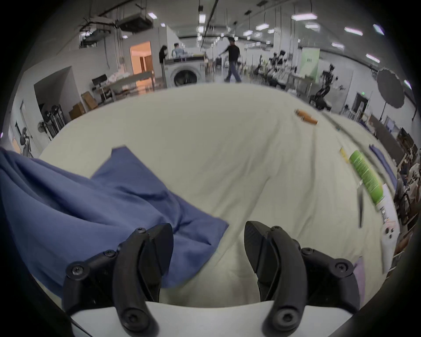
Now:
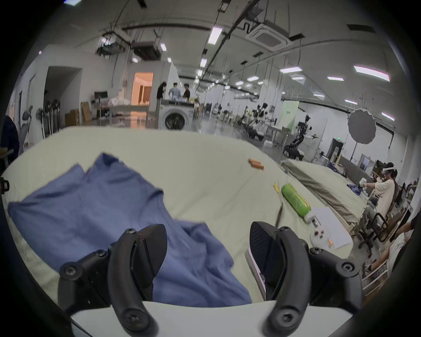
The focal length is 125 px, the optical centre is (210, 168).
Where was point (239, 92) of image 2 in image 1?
[249, 43]
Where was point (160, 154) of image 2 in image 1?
[171, 116]
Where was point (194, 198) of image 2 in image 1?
[250, 195]
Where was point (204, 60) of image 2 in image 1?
[203, 16]
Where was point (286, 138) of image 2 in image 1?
[310, 87]
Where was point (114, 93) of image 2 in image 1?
[112, 72]
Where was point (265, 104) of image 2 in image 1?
[282, 51]
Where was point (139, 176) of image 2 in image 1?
[135, 165]
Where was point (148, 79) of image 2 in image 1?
[146, 48]
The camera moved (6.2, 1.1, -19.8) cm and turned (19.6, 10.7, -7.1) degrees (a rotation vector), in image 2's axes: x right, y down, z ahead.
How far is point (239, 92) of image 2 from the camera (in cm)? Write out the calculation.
Same point in image 1: (249, 43)
Lens distortion: too large to triangulate
Estimated depth ≈ 688.2 cm
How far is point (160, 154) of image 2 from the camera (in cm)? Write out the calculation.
Same point in image 1: (171, 116)
Lens distortion: too large to triangulate
Estimated depth ≈ 55.7 cm
